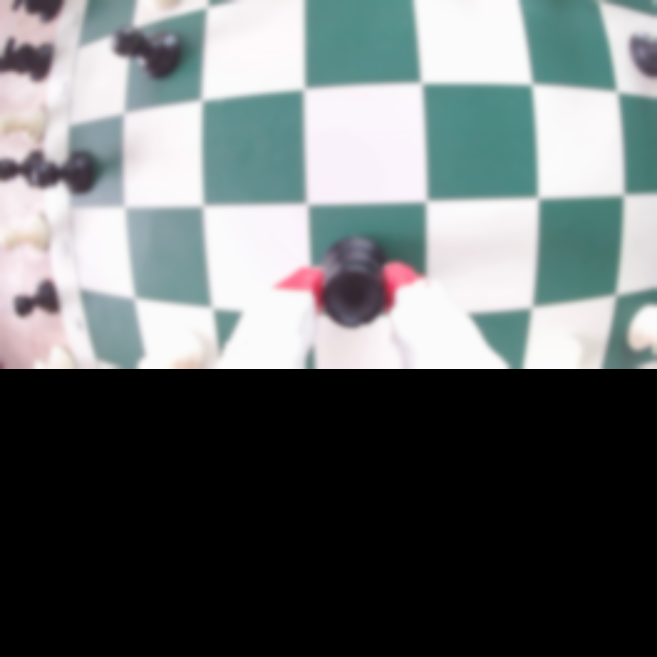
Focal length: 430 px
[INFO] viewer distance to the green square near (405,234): 131 mm.
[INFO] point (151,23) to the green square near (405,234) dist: 128 mm.
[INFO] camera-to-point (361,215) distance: 133 mm.
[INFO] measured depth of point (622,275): 120 mm.
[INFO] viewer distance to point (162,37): 135 mm.
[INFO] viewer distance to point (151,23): 141 mm.
